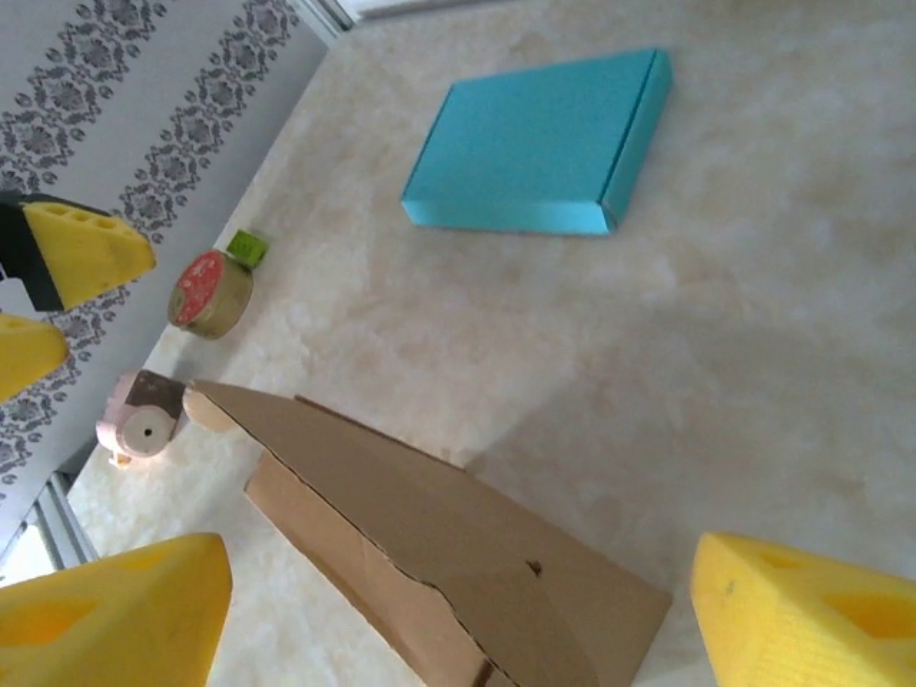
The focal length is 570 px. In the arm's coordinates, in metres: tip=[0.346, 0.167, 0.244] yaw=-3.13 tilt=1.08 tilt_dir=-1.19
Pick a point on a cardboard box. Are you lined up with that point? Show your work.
Cardboard box: pixel (488, 597)
Going straight down, the gripper lands at: (737, 626)
Offset right in the image ≈ -0.026 m
Offset up in the image ≈ 0.000 m
Image right, in the arm's axes = (cos(yaw), sin(yaw)) = (cos(-3.13), sin(-3.13)) = (-1.000, -0.012)
Image up, in the arm's axes = (-sin(yaw), cos(yaw)) = (0.012, -1.000)
Move = offset right · image right + offset up · image up = -0.026 · (-1.000, -0.012) + 0.000 · (0.012, -1.000) = (0.026, 0.000) m
Target = tip + move = (0.346, 0.167) + (0.026, 0.000) = (0.372, 0.167) m
Length of the move = √(0.026² + 0.000²) = 0.026 m
Lined up (within 0.02 m)? 0.026 ≥ 0.02, so no
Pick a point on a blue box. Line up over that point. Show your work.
Blue box: pixel (533, 149)
Going straight down, the gripper lands at: (737, 626)
Offset right in the image ≈ -0.061 m
Offset up in the image ≈ 0.323 m
Image right, in the arm's axes = (cos(yaw), sin(yaw)) = (cos(-3.13), sin(-3.13)) = (-1.000, -0.012)
Image up, in the arm's axes = (-sin(yaw), cos(yaw)) = (0.012, -1.000)
Move = offset right · image right + offset up · image up = -0.061 · (-1.000, -0.012) + 0.323 · (0.012, -1.000) = (0.065, -0.322) m
Target = tip + move = (0.346, 0.167) + (0.065, -0.322) = (0.411, -0.155) m
Length of the move = √(0.065² + (-0.322)²) = 0.328 m
Lined up before the move (within 0.02 m)? 0.328 ≥ 0.02, so no
